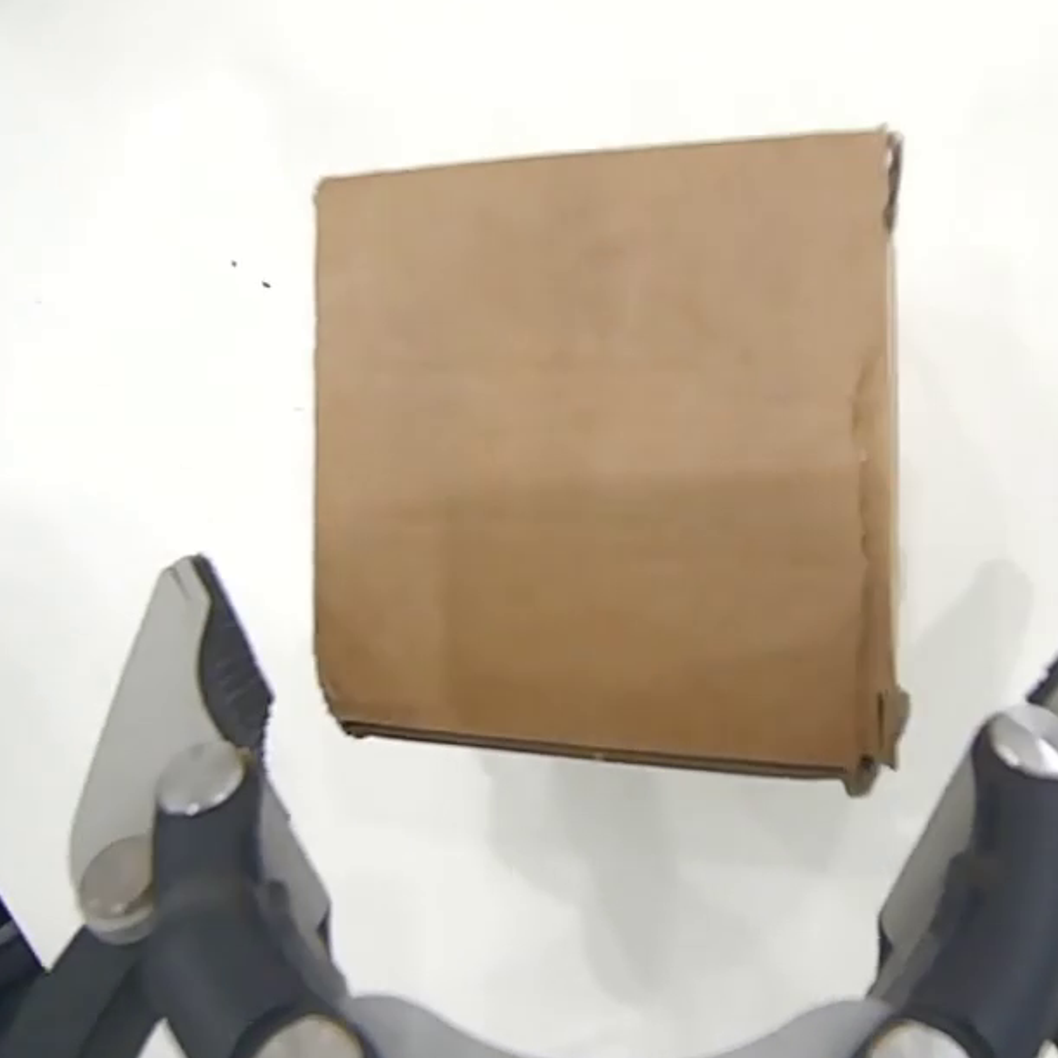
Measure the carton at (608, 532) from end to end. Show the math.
Actual span ~ 8.0 cm
Opposite edges: (605, 152), (611, 761)
Apparent span = sqrt((611 - 605)**2 + (761 - 152)**2) = 609 px
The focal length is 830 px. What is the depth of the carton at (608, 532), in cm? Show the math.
Depth = focal length * actual span / apparent span = 830 * 8.0 / 609 = 10.9 cm
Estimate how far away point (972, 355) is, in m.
0.18
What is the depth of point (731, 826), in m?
0.19
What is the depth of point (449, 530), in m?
0.11
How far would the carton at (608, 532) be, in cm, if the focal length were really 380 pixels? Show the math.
Depth = focal length * actual span / apparent span = 380 * 8.0 / 609 = 5.0 cm
